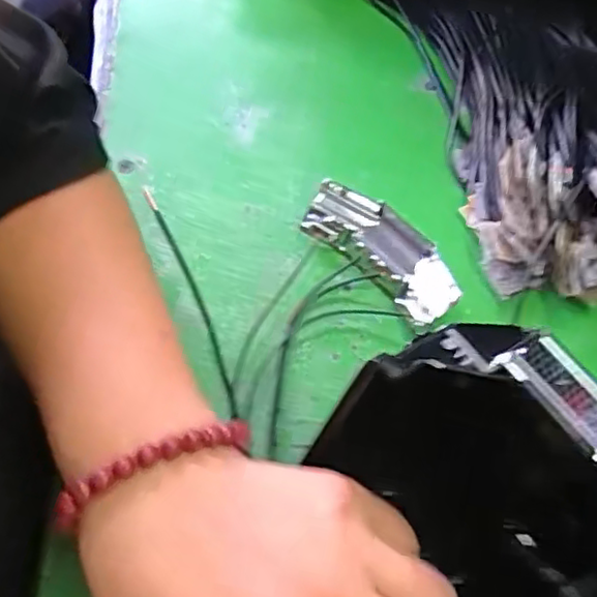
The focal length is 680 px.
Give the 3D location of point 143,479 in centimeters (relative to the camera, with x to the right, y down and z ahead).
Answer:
(-4.9, 5.8, 23.2)

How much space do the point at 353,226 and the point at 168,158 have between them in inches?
4.99

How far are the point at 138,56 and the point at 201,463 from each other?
32.2 centimetres

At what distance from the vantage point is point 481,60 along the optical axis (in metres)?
0.44

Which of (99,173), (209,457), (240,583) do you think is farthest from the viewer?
(99,173)

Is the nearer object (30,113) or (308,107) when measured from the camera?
(30,113)

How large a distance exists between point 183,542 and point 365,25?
38.6cm

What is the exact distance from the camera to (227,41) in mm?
471

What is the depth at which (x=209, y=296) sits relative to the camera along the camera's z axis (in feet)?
1.21

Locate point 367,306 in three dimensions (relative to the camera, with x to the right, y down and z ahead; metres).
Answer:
(0.038, 0.004, 0.363)

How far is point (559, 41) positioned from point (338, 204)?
0.21 m

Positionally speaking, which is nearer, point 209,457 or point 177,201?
point 209,457

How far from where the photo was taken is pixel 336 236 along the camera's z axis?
14.84 inches

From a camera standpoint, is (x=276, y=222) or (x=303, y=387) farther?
(x=276, y=222)

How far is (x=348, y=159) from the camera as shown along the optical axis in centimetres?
41.6

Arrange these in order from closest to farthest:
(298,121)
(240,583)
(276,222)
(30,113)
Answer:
(240,583) < (30,113) < (276,222) < (298,121)

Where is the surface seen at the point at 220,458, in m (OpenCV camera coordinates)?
(-0.026, 0.055, 0.244)

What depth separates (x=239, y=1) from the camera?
49.2 centimetres

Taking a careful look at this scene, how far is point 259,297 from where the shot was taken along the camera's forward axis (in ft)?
1.21

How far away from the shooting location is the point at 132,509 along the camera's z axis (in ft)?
0.74

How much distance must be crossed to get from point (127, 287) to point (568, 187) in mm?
238

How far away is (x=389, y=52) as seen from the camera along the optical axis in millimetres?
466

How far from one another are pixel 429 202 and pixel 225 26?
8.16 inches
